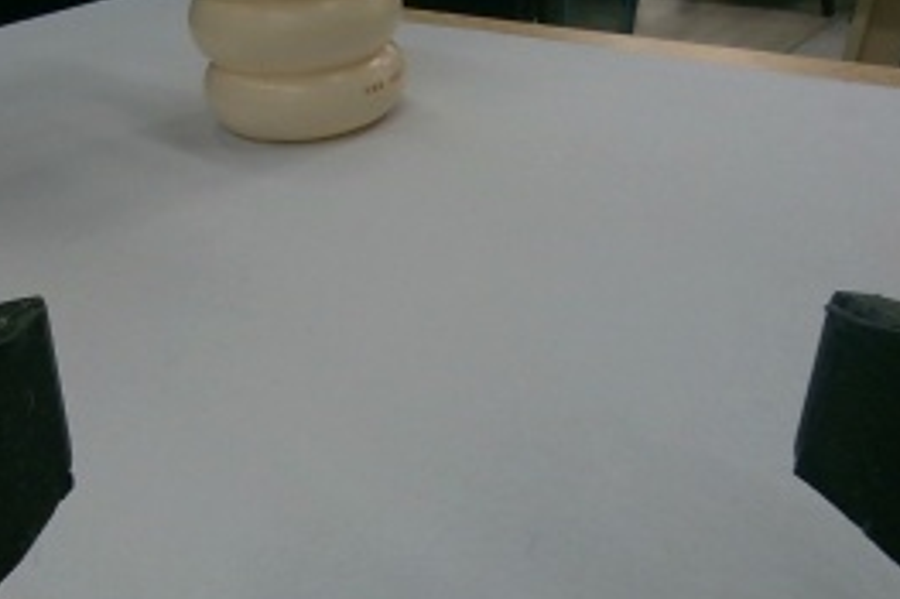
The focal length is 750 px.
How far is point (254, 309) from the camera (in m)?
0.25
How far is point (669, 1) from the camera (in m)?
3.20
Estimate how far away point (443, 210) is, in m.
0.29
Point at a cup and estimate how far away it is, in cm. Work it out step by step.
Position in the image: (299, 29)
Edge pixels: (193, 34), (395, 34)
Span in the image = 395 - 193 = 202 px
True span: about 9.4 cm
Depth = focal length * true span / span in the image = 750 * 9.4 / 202 = 34.9 cm
